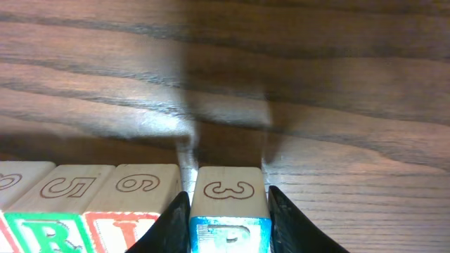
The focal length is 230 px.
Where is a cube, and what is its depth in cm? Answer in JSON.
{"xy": [230, 223], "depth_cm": 7.9}
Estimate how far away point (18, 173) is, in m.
0.102
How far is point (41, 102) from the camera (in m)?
0.097
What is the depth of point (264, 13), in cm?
8.0
